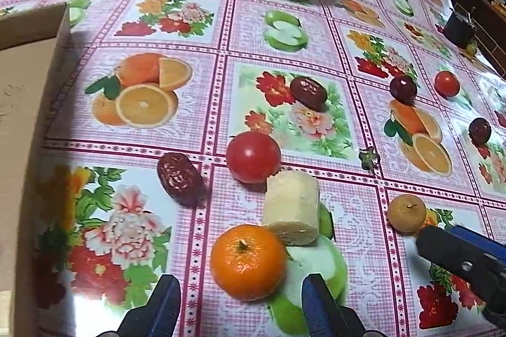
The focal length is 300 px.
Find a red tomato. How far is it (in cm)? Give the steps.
Location: (253, 156)
Opposite edges: (226, 157), (280, 157)
Size in the image = 280 - 226 = 54 px
Actual size: about 3.1 cm
Distance = focal length * actual size / size in the image = 300 * 3.1 / 54 = 17.2 cm
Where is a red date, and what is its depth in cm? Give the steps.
Location: (181, 180)
Opposite edges: (162, 156), (197, 200)
Size in the image = sqrt((197 - 162)^2 + (200 - 156)^2) = 56 px
Actual size: about 3.2 cm
Distance = focal length * actual size / size in the image = 300 * 3.2 / 56 = 17.1 cm
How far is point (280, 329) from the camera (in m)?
0.14
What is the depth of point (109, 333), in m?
0.08
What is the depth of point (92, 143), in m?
0.18
